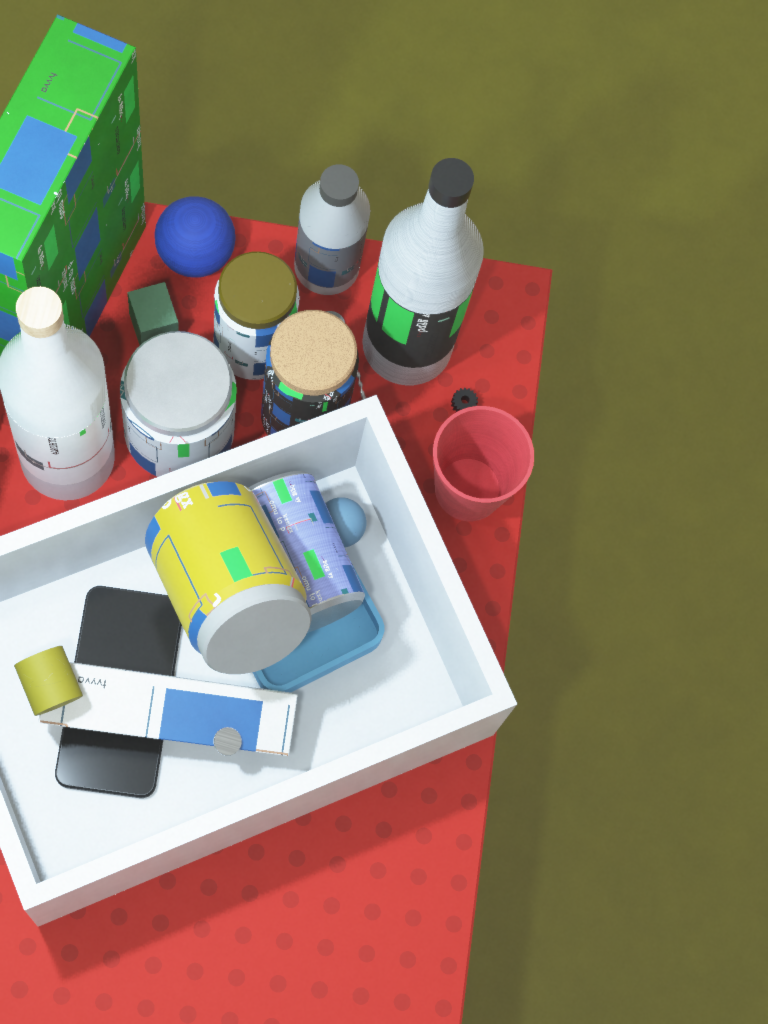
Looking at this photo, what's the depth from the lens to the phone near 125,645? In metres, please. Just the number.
1.52
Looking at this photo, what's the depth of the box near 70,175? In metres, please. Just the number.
1.34
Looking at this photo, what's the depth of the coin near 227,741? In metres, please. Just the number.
1.46
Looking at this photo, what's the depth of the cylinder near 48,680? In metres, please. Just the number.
1.40
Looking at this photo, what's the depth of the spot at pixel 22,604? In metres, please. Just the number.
1.53
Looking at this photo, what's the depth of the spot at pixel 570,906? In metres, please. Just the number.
2.15
